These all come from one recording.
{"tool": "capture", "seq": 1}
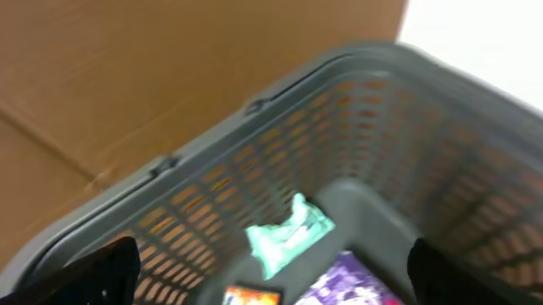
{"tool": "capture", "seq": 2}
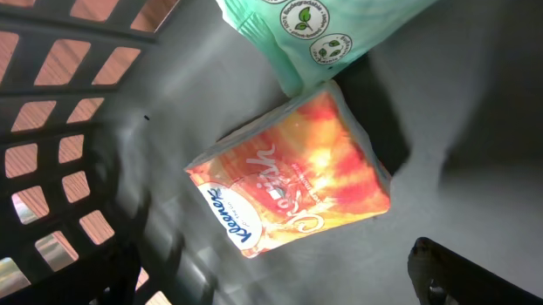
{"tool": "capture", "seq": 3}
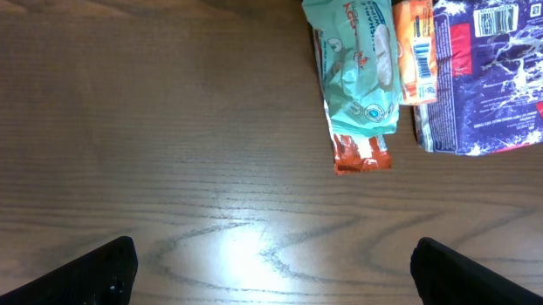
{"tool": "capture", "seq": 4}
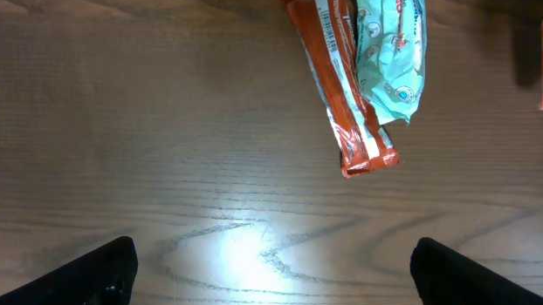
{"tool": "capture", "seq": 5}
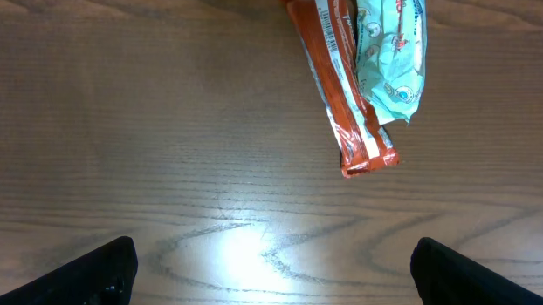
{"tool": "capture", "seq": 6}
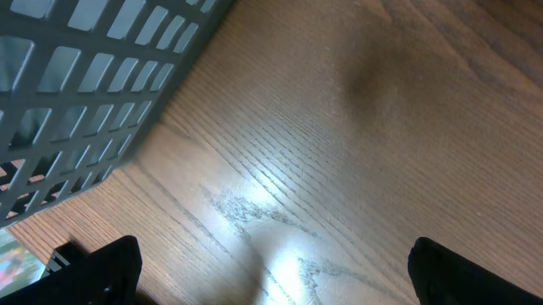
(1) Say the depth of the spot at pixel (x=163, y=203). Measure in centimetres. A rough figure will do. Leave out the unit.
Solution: 30
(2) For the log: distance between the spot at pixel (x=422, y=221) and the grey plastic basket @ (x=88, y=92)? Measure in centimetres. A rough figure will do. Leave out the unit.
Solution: 26
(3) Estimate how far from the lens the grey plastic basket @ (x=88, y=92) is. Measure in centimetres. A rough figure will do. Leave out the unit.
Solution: 16
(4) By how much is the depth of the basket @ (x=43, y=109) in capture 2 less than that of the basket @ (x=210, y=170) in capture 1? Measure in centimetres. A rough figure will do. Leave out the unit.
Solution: 15
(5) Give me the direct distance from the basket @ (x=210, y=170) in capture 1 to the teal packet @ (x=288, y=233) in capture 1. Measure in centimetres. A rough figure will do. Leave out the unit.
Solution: 19
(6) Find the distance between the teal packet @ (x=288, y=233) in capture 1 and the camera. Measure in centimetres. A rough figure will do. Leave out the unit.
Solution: 41
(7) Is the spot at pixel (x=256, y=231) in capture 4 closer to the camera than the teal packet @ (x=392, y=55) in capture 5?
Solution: nope
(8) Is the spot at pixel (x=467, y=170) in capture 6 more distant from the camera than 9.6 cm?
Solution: yep
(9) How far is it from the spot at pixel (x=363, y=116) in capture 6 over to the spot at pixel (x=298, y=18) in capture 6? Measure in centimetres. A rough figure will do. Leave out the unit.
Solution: 10
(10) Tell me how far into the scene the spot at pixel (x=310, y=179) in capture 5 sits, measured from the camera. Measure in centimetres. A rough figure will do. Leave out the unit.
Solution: 27
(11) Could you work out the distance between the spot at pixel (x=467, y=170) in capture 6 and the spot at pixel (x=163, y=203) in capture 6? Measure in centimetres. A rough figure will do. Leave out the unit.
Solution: 29
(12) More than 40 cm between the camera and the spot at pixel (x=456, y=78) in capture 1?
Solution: nope
